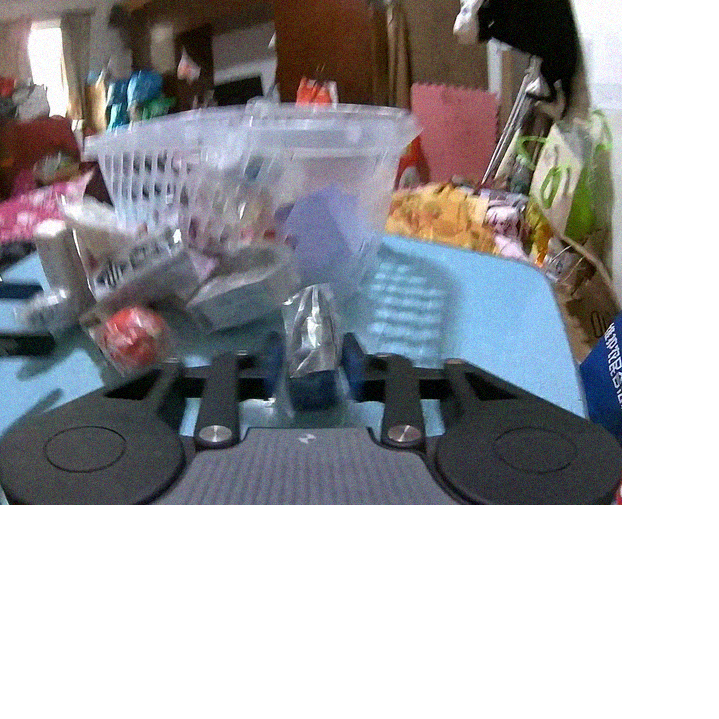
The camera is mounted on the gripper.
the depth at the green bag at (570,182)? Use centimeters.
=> about 58.5cm
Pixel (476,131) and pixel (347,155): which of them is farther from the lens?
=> pixel (476,131)
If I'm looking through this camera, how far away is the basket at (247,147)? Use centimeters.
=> about 16.3cm
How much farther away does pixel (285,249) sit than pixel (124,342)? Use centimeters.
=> about 4.6cm
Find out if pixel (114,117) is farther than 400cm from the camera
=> no
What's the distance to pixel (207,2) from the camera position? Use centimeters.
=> about 217.2cm
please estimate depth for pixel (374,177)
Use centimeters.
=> about 18.7cm
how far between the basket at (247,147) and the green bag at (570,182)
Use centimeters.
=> about 80.2cm
